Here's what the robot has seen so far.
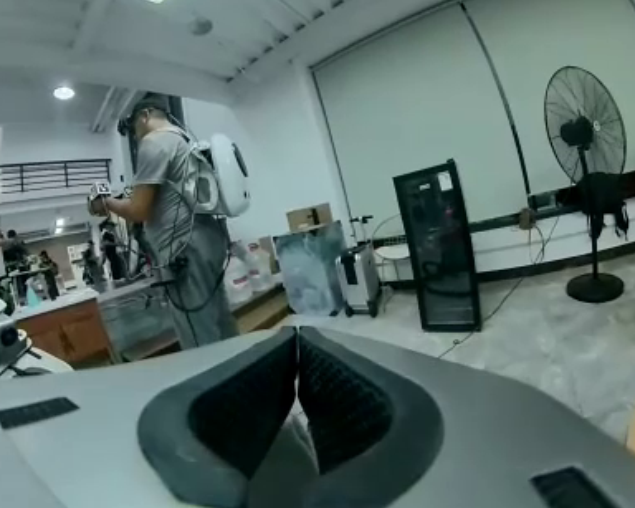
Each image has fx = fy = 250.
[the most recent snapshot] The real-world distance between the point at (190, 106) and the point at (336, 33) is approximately 2.75 metres.
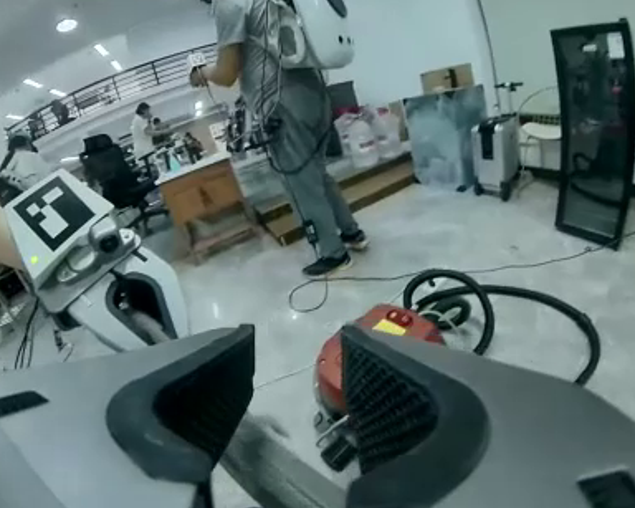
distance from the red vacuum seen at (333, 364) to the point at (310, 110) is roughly 1.01 metres
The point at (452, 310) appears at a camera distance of 0.90 metres.
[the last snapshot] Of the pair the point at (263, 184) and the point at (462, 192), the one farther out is the point at (263, 184).
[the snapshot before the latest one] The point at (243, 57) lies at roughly 2.32 metres from the camera.
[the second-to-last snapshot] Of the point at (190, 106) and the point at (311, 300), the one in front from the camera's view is the point at (311, 300).
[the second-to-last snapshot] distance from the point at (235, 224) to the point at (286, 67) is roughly 2.25 metres
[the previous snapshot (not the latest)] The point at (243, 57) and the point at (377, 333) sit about 3.26 metres from each other.
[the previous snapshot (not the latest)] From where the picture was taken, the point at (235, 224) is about 3.49 metres away.
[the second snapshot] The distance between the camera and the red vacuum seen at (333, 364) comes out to 0.49 metres.
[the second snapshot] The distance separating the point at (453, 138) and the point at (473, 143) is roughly 0.19 metres.
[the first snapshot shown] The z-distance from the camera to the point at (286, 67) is 2.37 metres.
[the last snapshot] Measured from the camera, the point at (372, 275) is 1.38 metres away.
